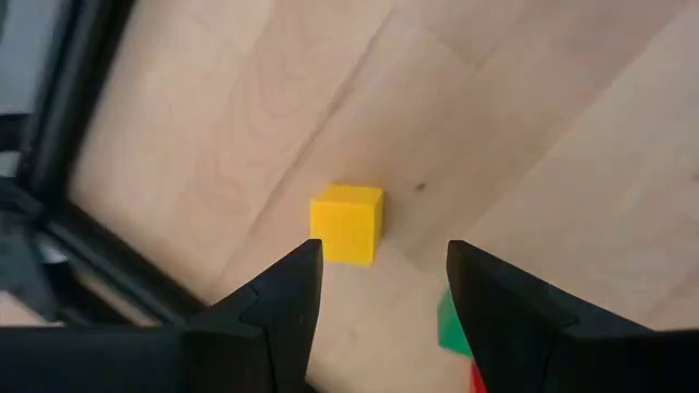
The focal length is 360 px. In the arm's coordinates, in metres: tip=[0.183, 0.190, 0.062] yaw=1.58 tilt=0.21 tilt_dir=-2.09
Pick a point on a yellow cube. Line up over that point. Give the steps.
Yellow cube: pixel (347, 206)
Going straight down, the gripper lands at: (399, 204)
Error right in the image ≈ -0.020 m
Error up in the image ≈ 0.006 m
Image right, in the arm's axes = (cos(yaw), sin(yaw)) = (cos(1.58), sin(1.58)) = (-0.009, 1.000)
Image up, in the arm's axes = (-sin(yaw), cos(yaw)) = (-1.000, -0.009)
Move = error right · image right + error up · image up = -0.020 · (-0.009, 1.000) + 0.006 · (-1.000, -0.009) = (-0.006, -0.020) m
New position = tip + move = (0.183, 0.190) + (-0.006, -0.020) = (0.177, 0.170) m
Length of the move = √((-0.006)² + (-0.020)²) = 0.021 m
Lined up before moving (within 0.02 m)? 0.021 ≥ 0.02, so no
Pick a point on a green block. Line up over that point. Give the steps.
Green block: pixel (452, 337)
Going straight down, the gripper lands at: (399, 204)
Error right in the image ≈ 0.028 m
Error up in the image ≈ -0.054 m
Image right, in the arm's axes = (cos(yaw), sin(yaw)) = (cos(1.58), sin(1.58)) = (-0.009, 1.000)
Image up, in the arm's axes = (-sin(yaw), cos(yaw)) = (-1.000, -0.009)
Move = error right · image right + error up · image up = 0.028 · (-0.009, 1.000) + (-0.054) · (-1.000, -0.009) = (0.054, 0.028) m
New position = tip + move = (0.183, 0.190) + (0.054, 0.028) = (0.237, 0.218) m
Length of the move = √(0.054² + 0.028²) = 0.061 m
Lined up before moving (within 0.02 m)? 0.061 ≥ 0.02, so no
